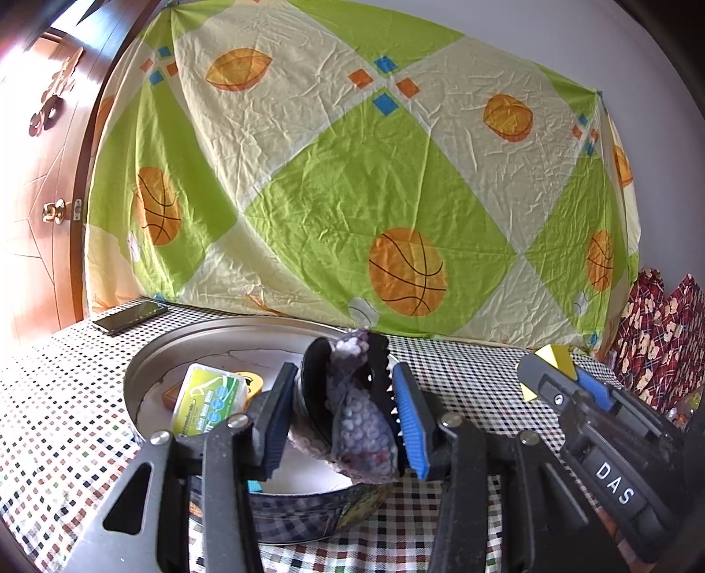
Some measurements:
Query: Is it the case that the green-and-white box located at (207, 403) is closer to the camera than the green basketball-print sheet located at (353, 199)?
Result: Yes.
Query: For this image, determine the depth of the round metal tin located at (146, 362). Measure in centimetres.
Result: 20.9cm.
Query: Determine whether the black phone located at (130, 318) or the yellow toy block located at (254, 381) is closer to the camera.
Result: The yellow toy block.
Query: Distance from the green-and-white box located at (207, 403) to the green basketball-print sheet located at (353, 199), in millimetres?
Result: 383mm.
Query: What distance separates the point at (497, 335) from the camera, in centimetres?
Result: 52.3cm.
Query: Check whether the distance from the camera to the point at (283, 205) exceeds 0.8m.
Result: No.
